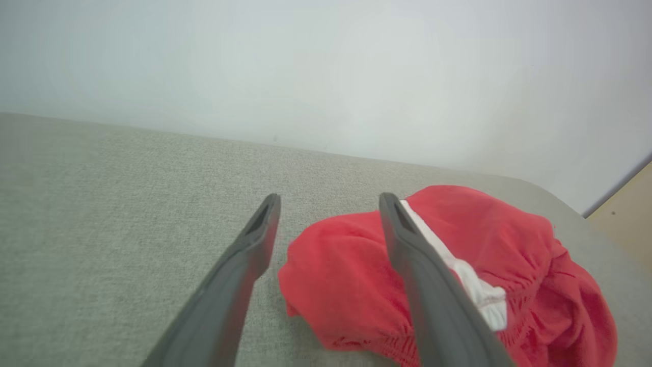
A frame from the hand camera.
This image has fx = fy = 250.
What's the distance from my viewpoint to the spot at pixel (x=362, y=62)?
Answer: 42.1 cm.
The spot at pixel (x=429, y=116) or the spot at pixel (x=216, y=119): which one is nearer the camera?
Answer: The spot at pixel (x=216, y=119).
Estimate how far the spot at pixel (x=311, y=344) lies from the spot at pixel (x=553, y=75) in the physical scene.
Answer: 73.9 cm.
Compare the spot at pixel (x=152, y=146) with the spot at pixel (x=125, y=197): which one is closer to the camera?
Answer: The spot at pixel (x=125, y=197).
I'm checking: the spot at pixel (x=311, y=344) further than 20 cm from the camera? Write 1 for yes and 0 for no.
Answer: 0
Range to the spot at pixel (x=553, y=75)?
Answer: 53.1 cm.
Give the 3D distance separating the spot at pixel (x=429, y=116) and the spot at pixel (x=362, y=62).
Answer: 19.2 cm.
